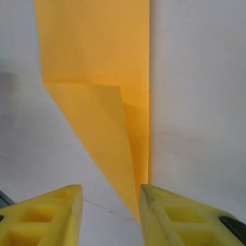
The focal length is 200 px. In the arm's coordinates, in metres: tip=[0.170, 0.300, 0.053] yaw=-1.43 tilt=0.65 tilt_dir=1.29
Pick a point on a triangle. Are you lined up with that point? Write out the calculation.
Triangle: at (94, 61)
Going straight down, the gripper lands at: (148, 164)
Error right in the picture ≈ -0.042 m
Error up in the picture ≈ 0.063 m
Picture right, in the arm's axes = (cos(yaw), sin(yaw)) = (cos(-1.43), sin(-1.43)) = (0.140, -0.990)
Picture up, in the arm's axes = (-sin(yaw), cos(yaw)) = (0.990, 0.140)
Move = error right × picture right + error up × picture up = -0.042 × (0.140, -0.990) + 0.063 × (0.990, 0.140) = (0.056, 0.050) m
New position = tip + move = (0.170, 0.300) + (0.056, 0.050) = (0.226, 0.350) m
Length of the move = √(0.056² + 0.050²) = 0.075 m
Lined up (within 0.02 m)? 0.075 ≥ 0.02, so no
